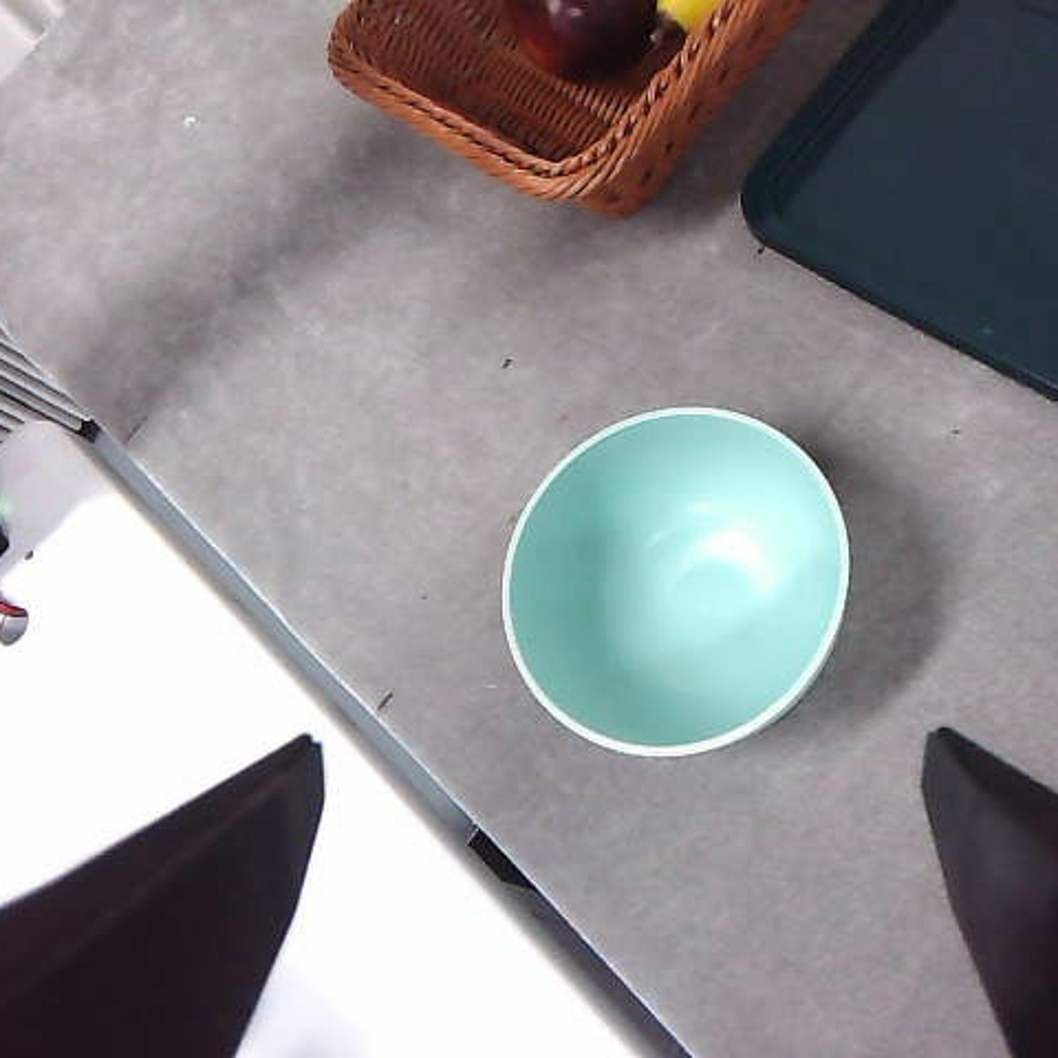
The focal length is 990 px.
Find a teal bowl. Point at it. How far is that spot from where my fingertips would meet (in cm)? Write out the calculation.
Where the fingertips would meet: pixel (631, 765), depth ≈ 12.3 cm
Teal bowl: pixel (675, 576), depth ≈ 37.7 cm
Ahead = object depth - fingertip depth = 37.7 - 12.3 = 25.4 cm
Right of the fingertips ≈ 1.9 cm
Down from the fingertips ≈ -1.1 cm
Total distance = √(ahead² + right² + down²) = √(25.4² + 1.9² + (-1.1)²) = 25.5 cm
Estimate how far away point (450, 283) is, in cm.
47.4
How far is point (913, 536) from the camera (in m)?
0.359
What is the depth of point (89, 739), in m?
0.448
